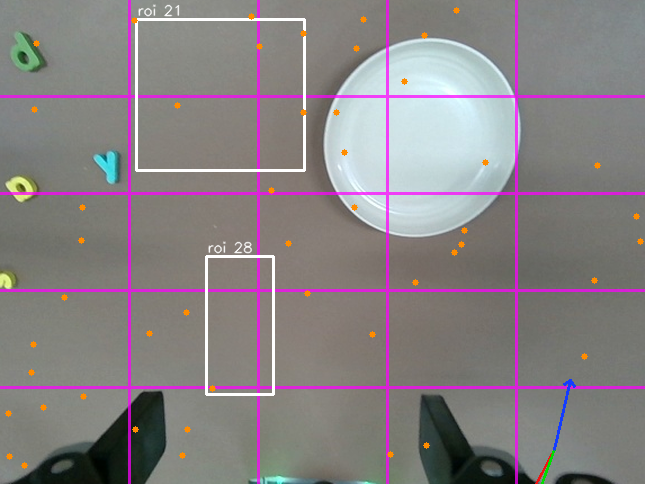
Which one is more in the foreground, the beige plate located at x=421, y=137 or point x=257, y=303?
beige plate located at x=421, y=137
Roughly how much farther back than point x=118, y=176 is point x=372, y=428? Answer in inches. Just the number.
5.1
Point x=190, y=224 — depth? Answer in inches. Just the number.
19.6
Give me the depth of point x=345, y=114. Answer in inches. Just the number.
17.4
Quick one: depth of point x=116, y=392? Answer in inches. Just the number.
23.1
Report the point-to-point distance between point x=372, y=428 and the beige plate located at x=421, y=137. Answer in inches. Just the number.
15.8
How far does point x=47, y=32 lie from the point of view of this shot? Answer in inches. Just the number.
16.8
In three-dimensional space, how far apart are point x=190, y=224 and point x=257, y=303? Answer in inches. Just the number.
4.9
